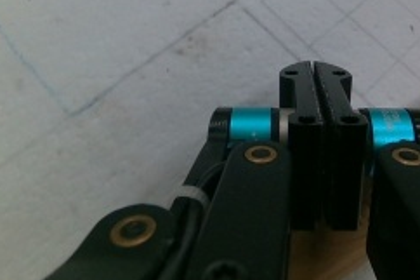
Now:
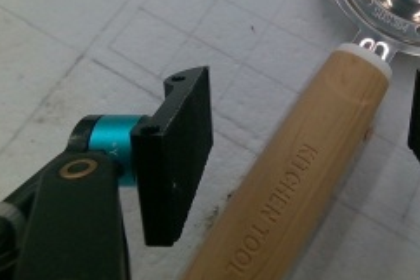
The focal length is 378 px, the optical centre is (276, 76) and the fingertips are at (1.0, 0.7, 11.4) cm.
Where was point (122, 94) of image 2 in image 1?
[268, 52]
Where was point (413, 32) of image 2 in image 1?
out of view
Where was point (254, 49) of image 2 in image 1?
[411, 49]
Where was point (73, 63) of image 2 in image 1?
[223, 6]
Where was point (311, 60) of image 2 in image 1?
out of view
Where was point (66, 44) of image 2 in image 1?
out of view
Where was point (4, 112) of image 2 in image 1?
[144, 32]
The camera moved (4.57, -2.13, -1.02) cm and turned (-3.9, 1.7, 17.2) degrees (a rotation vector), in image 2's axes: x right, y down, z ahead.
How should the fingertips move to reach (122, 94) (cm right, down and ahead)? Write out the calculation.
Same point in image 1: (268, 52)
Lens distortion: small
Corrected for the turn = (268, 52) rotated by (3.9, -1.7, -17.2) degrees = (246, 32)
Parallax in x = 246 - 122 = 124 px
Pixels from centre = 246 - 276 = -30 px
Depth = (focal length * move right - pixels from centre * move ahead) / parallax = (378 * 4.57 - (-30) * (-1.02)) / 124 = (1727.46 - 30.6) / 124 = 1696.86 / 124 = 13.7 cm
Right of the camera = (x - centre x) * depth / focal length = (122 - 276) * 13.7 / 378 = -5.6 cm
Down from the camera = (y - centre y) * depth / focal length = (94 - 76) * 13.7 / 378 = 0.7 cm
Offset = (right, down, depth) - fingertips = (-5.6, 0.7, 13.7) - (1.0, 0.7, 11.4) = (-6.6, 0.0, 2.3) cm
Between the fingers? no
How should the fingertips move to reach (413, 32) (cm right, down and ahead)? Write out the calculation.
Same point in image 1: out of view, so can't triangulate
Estimated depth ≈ 13.7 cm
Right of the camera = (x - centre x) * depth / focal length = (413 - 276) * 13.7 / 378 = 5.0 cm
Down from the camera = (y - centre y) * depth / focal length = (32 - 76) * 13.7 / 378 = -1.6 cm
Offset = (right, down, depth) - fingertips = (5.0, -1.6, 13.7) - (1.0, 0.7, 11.4) = (4.0, -2.3, 2.3) cm
Between the fingers? no
